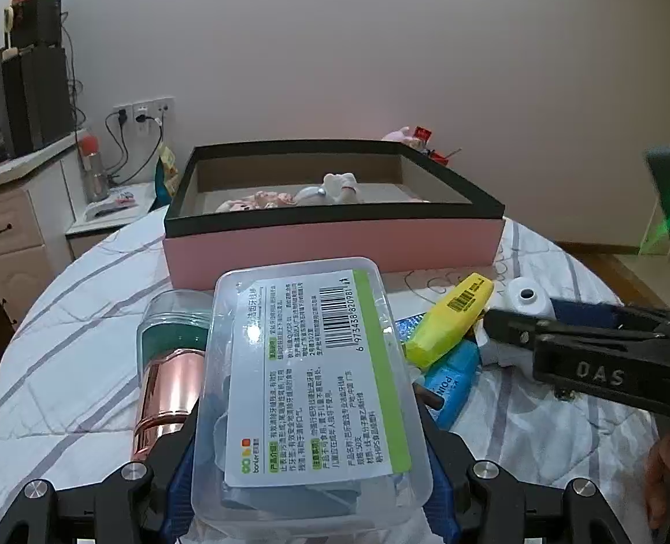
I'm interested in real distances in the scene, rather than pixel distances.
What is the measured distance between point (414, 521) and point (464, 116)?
167.5 cm

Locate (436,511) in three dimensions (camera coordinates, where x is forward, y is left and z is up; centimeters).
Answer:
(6.9, -2.6, -5.6)

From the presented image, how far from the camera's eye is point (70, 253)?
95.4cm

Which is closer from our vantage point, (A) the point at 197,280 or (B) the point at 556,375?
(B) the point at 556,375

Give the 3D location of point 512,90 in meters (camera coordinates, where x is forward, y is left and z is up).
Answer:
(1.427, -0.877, 0.904)

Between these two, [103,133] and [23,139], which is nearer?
[23,139]

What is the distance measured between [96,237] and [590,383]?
1232 millimetres

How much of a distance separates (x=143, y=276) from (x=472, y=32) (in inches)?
65.35

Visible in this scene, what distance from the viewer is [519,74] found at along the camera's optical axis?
1.39 meters

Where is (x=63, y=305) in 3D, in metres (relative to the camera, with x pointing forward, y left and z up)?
(0.215, 0.208, -0.021)

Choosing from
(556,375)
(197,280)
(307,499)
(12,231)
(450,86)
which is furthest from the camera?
(450,86)

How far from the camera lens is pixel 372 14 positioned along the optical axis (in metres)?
1.14

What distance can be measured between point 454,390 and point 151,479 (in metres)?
0.15

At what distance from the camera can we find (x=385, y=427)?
7.7cm

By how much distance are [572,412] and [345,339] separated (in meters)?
0.17

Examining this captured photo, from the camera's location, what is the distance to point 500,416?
16.8 cm

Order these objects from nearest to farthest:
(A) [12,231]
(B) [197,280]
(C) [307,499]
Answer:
(C) [307,499] → (B) [197,280] → (A) [12,231]

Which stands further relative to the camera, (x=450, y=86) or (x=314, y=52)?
(x=450, y=86)

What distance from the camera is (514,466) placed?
140mm

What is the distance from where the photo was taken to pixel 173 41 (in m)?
1.02

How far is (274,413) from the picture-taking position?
0.259ft

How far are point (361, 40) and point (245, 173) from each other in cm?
113.0

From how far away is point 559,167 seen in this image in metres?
1.72
